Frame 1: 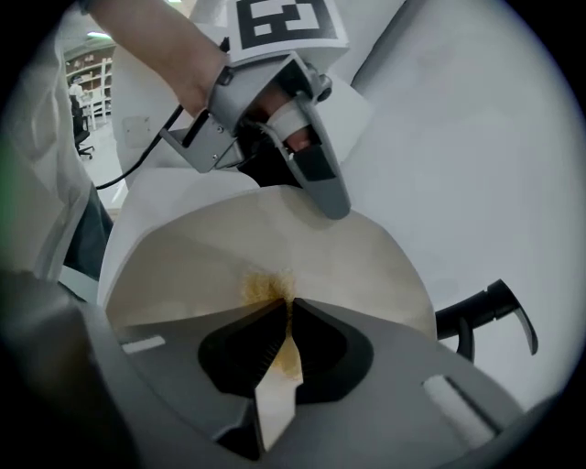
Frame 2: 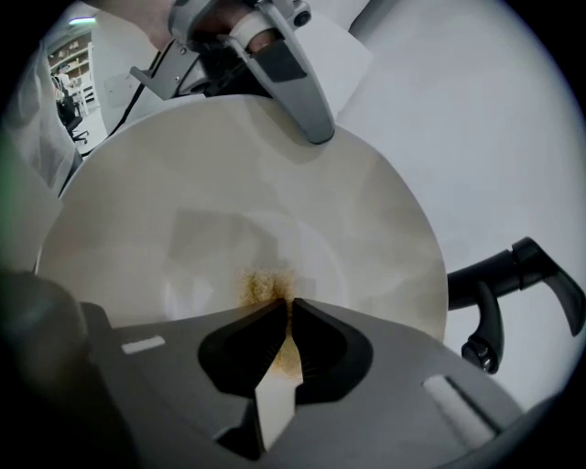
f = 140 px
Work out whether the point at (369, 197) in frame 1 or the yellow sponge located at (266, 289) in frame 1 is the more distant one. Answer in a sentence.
Of the point at (369, 197) in frame 1 and the yellow sponge located at (266, 289) in frame 1, the more distant from the viewpoint is the point at (369, 197) in frame 1.
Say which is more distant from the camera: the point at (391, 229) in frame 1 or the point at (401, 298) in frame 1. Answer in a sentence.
When the point at (391, 229) in frame 1 and the point at (401, 298) in frame 1 are compared by camera distance, the farther is the point at (391, 229) in frame 1.
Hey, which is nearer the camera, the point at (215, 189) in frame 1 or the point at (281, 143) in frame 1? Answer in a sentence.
For the point at (215, 189) in frame 1 versus the point at (281, 143) in frame 1, closer to the camera is the point at (281, 143) in frame 1.
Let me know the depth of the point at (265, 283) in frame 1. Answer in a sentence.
The z-distance from the camera to the point at (265, 283) in frame 1 is 11.5 centimetres.
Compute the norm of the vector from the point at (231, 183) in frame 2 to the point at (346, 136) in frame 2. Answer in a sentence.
The real-world distance between the point at (231, 183) in frame 2 and the point at (346, 136) in frame 2 is approximately 11.7 centimetres.
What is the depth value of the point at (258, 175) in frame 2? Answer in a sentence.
In camera coordinates, the point at (258, 175) in frame 2 has a depth of 12.7 centimetres.
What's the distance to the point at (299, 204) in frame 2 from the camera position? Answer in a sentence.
The point at (299, 204) in frame 2 has a depth from the camera of 13.3 centimetres.
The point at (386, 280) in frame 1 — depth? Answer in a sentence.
Measured from the camera, the point at (386, 280) in frame 1 is 15.0 centimetres away.
